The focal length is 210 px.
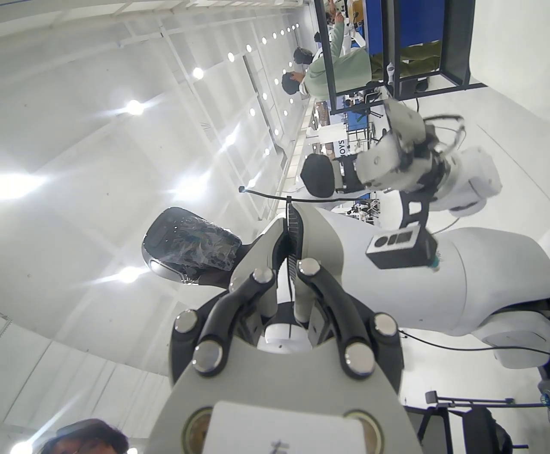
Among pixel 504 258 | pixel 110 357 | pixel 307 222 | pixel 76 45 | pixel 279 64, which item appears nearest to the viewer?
pixel 307 222

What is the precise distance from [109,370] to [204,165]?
4.295 metres

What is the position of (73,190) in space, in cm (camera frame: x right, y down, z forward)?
(-301.8, -40.8, 271.2)

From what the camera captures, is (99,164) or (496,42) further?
(99,164)

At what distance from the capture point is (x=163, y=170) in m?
3.732

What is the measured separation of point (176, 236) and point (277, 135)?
21.835 feet

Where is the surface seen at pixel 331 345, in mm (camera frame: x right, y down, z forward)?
(15, 39, 63)

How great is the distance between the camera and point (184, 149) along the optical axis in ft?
13.253

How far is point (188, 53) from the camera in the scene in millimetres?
4037

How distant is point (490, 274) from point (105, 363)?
5.288m

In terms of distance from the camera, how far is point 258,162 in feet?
19.672

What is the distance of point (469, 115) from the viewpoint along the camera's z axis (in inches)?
64.80

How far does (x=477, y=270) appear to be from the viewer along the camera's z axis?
0.366 metres

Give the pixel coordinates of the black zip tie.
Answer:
[264, 193]

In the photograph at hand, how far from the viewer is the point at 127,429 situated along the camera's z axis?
11.168 ft

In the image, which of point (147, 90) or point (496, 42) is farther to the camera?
point (147, 90)

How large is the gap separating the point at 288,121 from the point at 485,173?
727.2 centimetres

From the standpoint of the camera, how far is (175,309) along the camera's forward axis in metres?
3.991
